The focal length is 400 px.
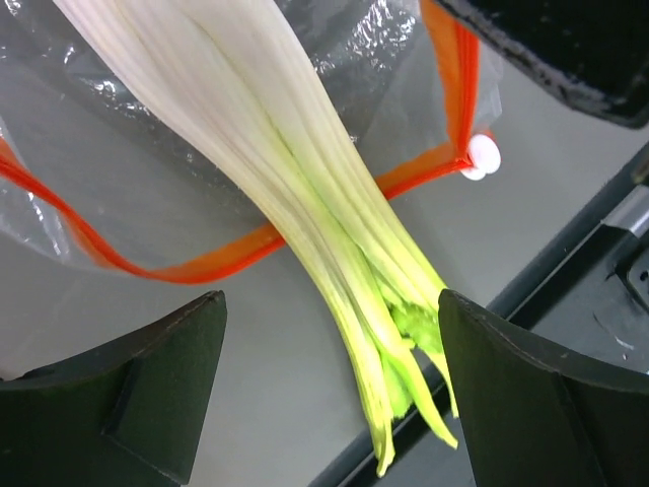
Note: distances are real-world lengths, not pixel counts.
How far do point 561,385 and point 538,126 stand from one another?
173 millimetres

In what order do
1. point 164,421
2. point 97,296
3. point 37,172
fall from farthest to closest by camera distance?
point 97,296 > point 37,172 > point 164,421

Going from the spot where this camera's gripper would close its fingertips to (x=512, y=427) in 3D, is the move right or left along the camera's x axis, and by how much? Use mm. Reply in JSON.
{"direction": "right", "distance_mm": 39}

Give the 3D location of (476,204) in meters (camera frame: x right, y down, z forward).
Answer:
(0.078, -0.021, 0.211)

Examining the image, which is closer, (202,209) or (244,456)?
(202,209)

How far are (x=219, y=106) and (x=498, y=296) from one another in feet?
0.629

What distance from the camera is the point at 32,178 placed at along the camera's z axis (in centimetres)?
15.4

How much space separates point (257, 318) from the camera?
0.203 meters

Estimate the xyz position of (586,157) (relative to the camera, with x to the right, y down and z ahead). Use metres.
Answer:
(0.142, -0.048, 0.217)

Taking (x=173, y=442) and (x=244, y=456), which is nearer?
(x=173, y=442)

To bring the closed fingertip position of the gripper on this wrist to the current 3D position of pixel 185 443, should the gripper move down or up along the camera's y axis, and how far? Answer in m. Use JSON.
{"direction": "down", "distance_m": 0.035}

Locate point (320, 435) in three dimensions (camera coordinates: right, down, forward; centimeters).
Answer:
(-0.6, 11.9, 24.6)

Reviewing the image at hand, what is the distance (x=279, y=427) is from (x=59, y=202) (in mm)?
167

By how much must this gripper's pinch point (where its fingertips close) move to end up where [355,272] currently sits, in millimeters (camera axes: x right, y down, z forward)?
(11, -6, 39)

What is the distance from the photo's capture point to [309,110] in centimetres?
15.0

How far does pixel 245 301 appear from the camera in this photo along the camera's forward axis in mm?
197

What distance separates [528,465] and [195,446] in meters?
0.088

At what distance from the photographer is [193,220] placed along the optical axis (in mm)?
176

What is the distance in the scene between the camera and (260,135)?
15.1 cm

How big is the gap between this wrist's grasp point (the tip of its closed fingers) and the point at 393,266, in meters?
0.050

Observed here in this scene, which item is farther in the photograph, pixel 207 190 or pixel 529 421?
pixel 207 190

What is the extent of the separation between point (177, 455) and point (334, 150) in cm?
11.7

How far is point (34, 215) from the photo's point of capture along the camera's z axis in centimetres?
15.9

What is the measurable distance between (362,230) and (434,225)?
0.051 m

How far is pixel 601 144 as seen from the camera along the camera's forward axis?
21.7 centimetres

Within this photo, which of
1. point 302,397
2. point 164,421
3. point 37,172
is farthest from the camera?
point 302,397

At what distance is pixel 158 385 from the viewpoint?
91 millimetres
